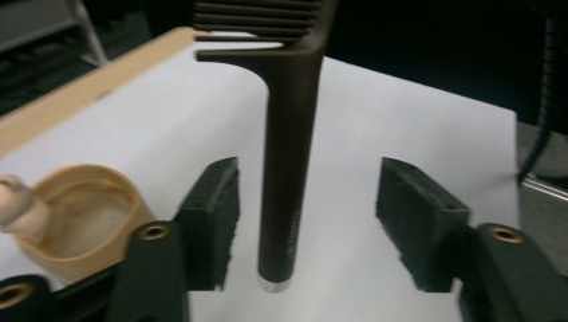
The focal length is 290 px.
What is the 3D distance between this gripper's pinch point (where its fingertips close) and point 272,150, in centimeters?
2.0

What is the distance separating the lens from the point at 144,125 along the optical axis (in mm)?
349

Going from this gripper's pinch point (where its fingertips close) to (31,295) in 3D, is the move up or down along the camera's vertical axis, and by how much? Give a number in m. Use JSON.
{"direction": "down", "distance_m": 0.018}

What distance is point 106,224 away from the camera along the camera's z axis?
0.767 feet

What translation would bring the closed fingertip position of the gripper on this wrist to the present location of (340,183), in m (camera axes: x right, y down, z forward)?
(0.051, 0.017, 0.193)

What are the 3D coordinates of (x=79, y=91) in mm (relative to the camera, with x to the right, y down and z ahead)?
(-298, -100, 422)

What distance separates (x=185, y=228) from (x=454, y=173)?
335 mm

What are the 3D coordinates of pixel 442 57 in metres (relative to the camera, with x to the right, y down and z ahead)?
(0.473, -0.305, 0.850)

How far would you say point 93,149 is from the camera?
318mm

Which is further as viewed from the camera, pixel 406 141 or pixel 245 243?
pixel 406 141

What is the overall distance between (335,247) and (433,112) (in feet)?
0.86

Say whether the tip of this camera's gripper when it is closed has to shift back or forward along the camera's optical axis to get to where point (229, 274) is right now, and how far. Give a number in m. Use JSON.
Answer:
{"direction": "forward", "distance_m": 0.122}

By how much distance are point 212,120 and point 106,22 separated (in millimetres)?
2137

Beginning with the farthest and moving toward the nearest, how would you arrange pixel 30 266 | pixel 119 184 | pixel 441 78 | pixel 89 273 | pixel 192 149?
pixel 441 78 → pixel 192 149 → pixel 30 266 → pixel 119 184 → pixel 89 273

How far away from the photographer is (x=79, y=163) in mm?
304

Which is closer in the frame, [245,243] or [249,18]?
[249,18]

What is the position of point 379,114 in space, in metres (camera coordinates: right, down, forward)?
(0.131, -0.061, 0.390)

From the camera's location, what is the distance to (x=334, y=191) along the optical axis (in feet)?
0.98

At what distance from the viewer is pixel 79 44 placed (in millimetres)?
1802

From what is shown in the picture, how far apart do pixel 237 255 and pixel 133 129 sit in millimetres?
207

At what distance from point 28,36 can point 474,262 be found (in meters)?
1.89

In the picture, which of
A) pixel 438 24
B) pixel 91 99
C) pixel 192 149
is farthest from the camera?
pixel 438 24

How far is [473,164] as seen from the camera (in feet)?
1.11

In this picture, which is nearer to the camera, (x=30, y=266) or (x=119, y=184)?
(x=119, y=184)

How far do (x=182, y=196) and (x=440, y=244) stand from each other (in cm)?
25.1

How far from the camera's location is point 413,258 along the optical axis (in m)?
0.08

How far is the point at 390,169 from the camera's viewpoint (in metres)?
0.09
